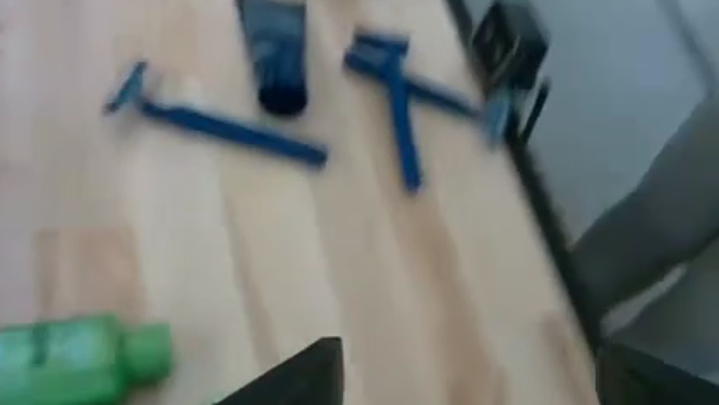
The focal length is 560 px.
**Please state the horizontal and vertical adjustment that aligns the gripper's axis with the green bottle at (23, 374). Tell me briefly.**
Move the gripper 15.7 cm left and 5.1 cm down.

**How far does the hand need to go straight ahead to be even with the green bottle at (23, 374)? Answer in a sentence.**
The green bottle at (23, 374) lies ahead of the gripper tips, along the gripper axis, by 8.0 cm.

